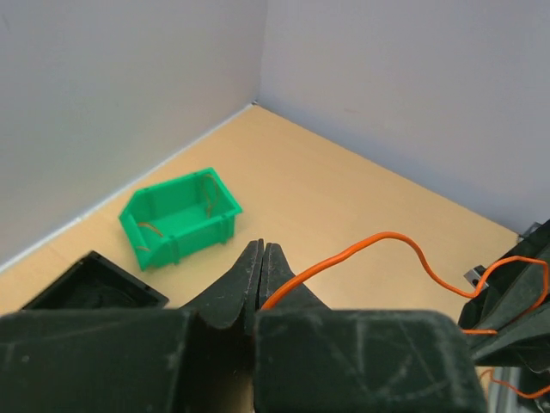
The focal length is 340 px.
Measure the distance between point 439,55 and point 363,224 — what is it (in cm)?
35.2

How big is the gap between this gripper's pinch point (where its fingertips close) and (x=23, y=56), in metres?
0.446

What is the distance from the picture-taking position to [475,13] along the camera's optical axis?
1.862 feet

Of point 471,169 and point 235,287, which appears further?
point 471,169

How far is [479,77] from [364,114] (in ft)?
0.796

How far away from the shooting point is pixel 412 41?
645 mm

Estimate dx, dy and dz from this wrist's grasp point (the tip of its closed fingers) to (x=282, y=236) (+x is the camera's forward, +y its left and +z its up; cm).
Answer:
(48.6, -1.5, -3.1)

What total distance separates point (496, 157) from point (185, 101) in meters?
0.652

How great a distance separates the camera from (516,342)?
196 mm

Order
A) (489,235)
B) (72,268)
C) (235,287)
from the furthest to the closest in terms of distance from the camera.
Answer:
1. (489,235)
2. (72,268)
3. (235,287)

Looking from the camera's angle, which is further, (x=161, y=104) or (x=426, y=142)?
(x=426, y=142)

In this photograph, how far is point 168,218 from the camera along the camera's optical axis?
2.056 feet

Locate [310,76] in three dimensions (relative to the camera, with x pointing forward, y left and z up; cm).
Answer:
(80.8, -8.0, 32.5)

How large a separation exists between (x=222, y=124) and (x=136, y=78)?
11.70 inches

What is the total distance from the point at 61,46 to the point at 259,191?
15.86 inches

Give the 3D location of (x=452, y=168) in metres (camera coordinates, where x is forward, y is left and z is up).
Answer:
(0.751, -0.394, 0.097)

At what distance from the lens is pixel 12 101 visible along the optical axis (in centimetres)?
41.9

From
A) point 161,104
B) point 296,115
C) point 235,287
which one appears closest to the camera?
point 235,287

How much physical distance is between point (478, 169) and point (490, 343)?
0.634 metres

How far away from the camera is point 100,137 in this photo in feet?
1.839

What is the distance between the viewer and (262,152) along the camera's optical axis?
2.585 feet

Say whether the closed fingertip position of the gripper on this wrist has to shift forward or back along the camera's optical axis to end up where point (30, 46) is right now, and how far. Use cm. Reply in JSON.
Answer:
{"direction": "forward", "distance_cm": 25.7}

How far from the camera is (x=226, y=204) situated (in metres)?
0.583

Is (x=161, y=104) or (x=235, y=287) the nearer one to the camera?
(x=235, y=287)

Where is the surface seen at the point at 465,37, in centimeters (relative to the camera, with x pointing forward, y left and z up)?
(59.5, -33.6, 31.1)

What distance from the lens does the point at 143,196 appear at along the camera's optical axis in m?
0.566

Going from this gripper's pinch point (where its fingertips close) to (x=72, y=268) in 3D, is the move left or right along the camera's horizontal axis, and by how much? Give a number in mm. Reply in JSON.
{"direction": "left", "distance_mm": 297}
